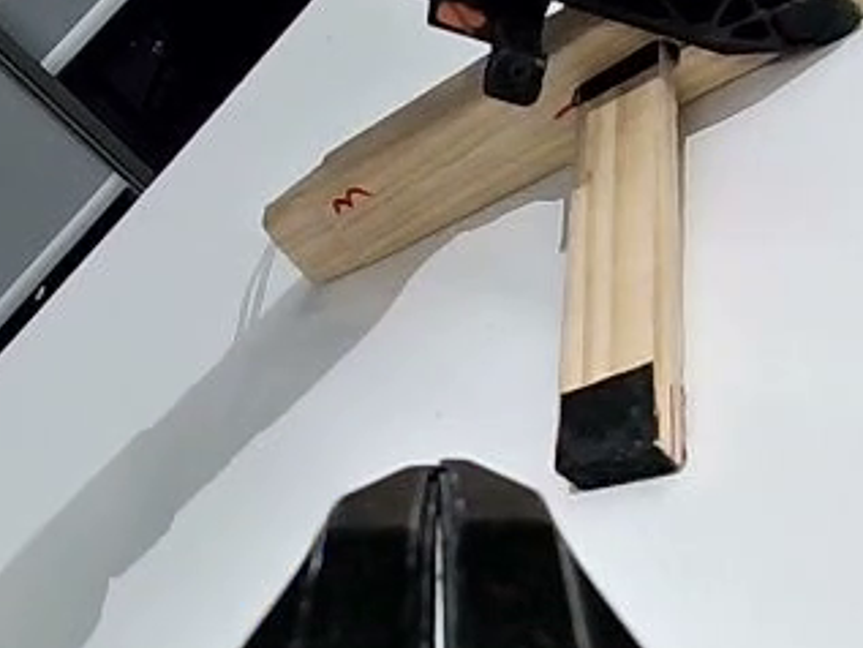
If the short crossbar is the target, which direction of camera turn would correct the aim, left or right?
Right
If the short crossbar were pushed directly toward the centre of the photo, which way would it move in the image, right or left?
Left
